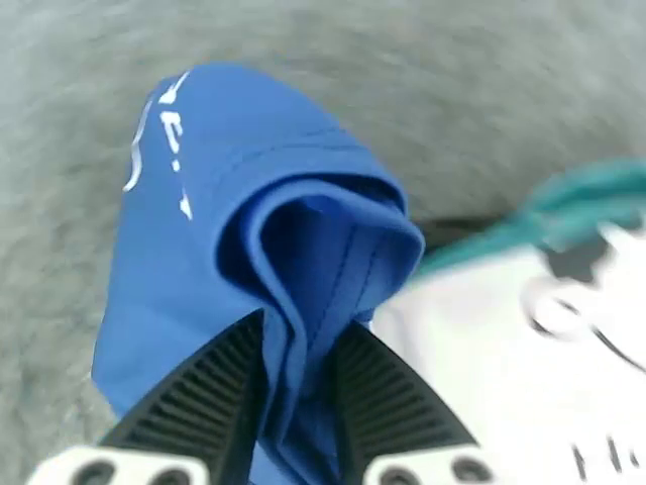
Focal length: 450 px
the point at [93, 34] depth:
23.7 cm.
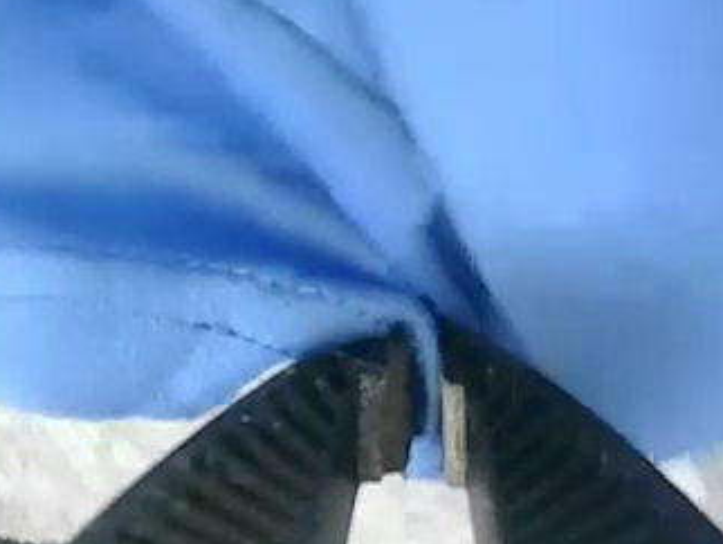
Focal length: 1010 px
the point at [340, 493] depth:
11.3 cm.
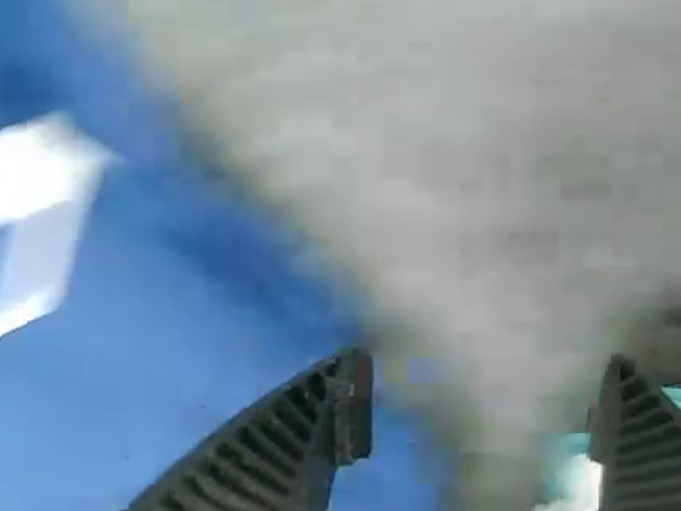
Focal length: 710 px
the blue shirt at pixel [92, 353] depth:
21.0 cm.
